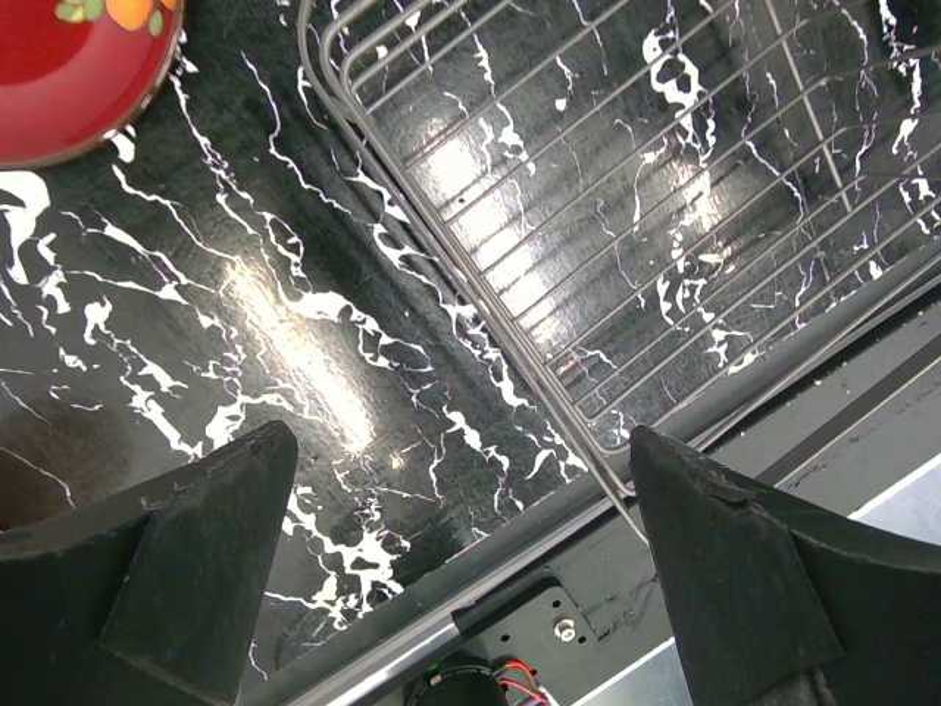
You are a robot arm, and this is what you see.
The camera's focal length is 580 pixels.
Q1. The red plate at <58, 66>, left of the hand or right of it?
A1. Left

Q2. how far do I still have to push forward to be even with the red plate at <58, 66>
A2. 14.8 centimeters

